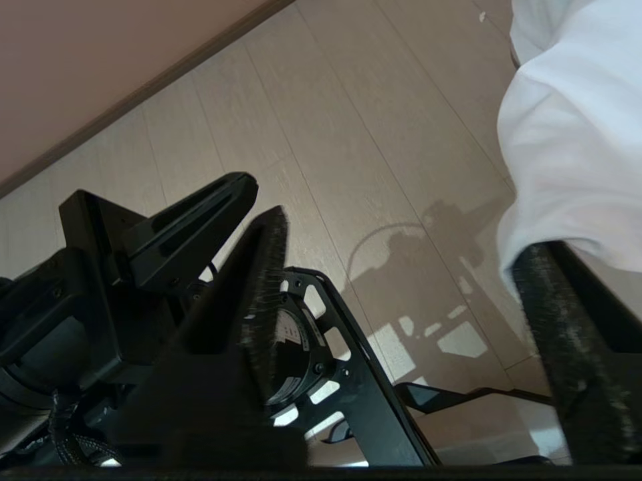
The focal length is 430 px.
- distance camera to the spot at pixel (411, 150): 0.996 m
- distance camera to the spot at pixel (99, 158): 1.578 m
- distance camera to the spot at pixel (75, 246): 0.232 m
